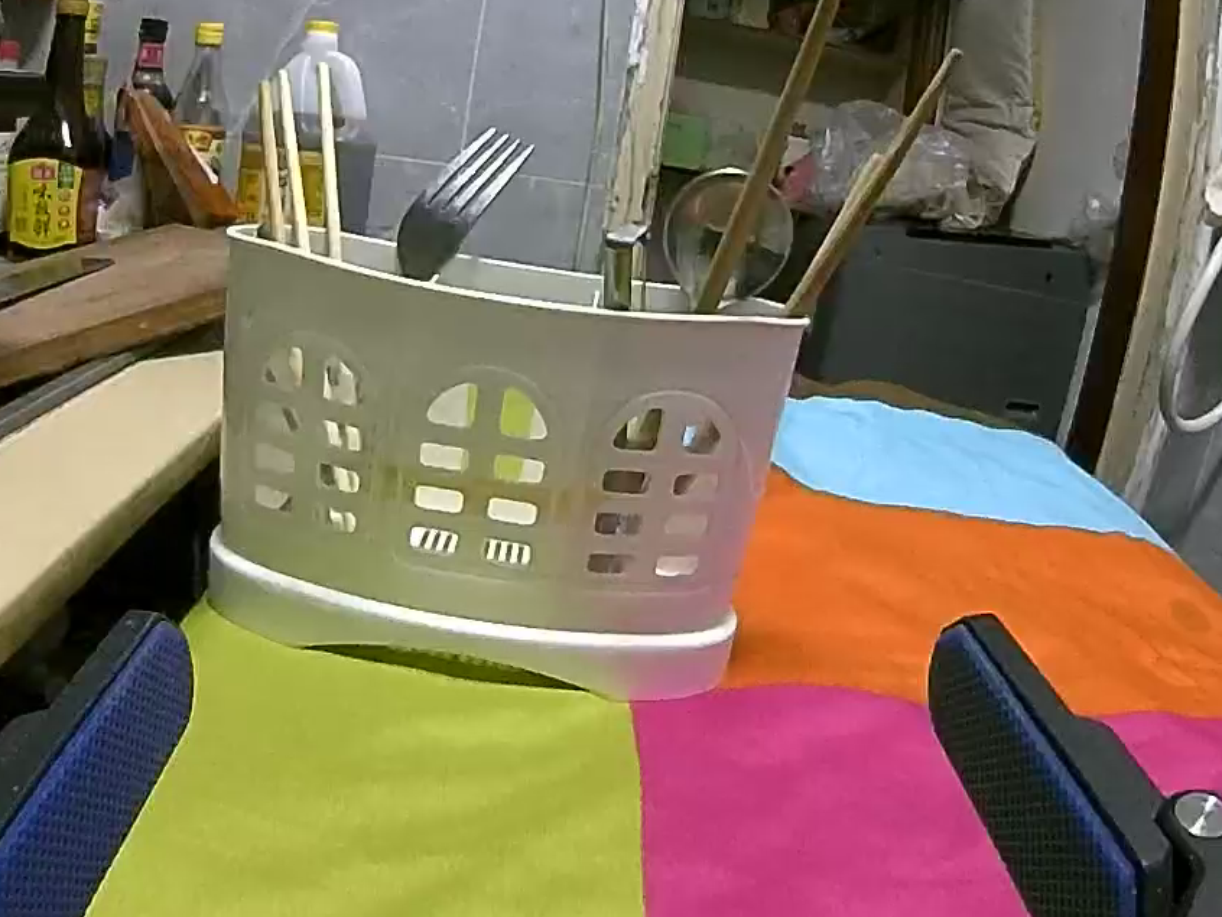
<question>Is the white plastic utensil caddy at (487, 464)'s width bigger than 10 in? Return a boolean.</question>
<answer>false</answer>
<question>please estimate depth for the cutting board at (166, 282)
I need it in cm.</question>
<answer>55.4</answer>
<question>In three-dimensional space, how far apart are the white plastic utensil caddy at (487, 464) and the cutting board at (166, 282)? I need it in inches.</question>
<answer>15.5</answer>
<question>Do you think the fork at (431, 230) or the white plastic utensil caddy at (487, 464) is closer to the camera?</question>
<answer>white plastic utensil caddy</answer>
